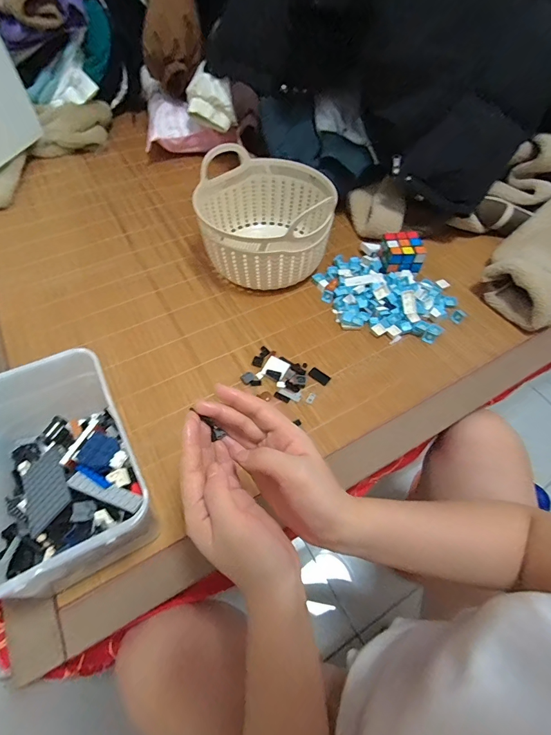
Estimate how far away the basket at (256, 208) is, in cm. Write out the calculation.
Edges: (242, 145), (242, 287)
True span: about 24.2 cm
Span in the image = 287 - 145 = 142 px
Focal length: about 370 px
Distance from the camera = focal length * true span / span in the image = 370 * 24.2 / 142 = 63.1 cm
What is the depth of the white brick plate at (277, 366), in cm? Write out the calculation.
Edges: (264, 363), (287, 374)
True span: about 3.7 cm
Span in the image = sqrt((287 - 264)^2 + (374 - 363)^2) = 25 px
Distance from the camera = focal length * true span / span in the image = 370 * 3.7 / 25 = 54.8 cm
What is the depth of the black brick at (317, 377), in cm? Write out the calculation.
Edges: (309, 370), (328, 383)
True span: about 3.4 cm
Span in the image = sqrt((328 - 309)^2 + (383 - 370)^2) = 23 px
Distance from the camera = focal length * true span / span in the image = 370 * 3.4 / 23 = 54.7 cm
